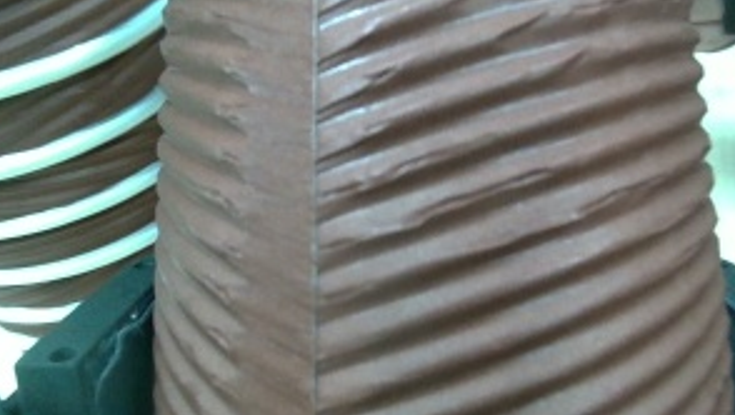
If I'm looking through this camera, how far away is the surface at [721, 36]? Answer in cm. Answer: Roughly 9.9 centimetres from the viewpoint.
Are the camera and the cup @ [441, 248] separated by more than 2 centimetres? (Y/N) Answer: Y
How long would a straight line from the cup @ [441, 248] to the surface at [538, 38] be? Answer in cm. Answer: Looks like 2.1 centimetres.
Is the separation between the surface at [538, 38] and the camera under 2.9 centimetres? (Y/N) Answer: N
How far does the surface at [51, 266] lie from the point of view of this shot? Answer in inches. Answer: That's 4.8 inches.
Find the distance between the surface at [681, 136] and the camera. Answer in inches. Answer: 2.3 inches.
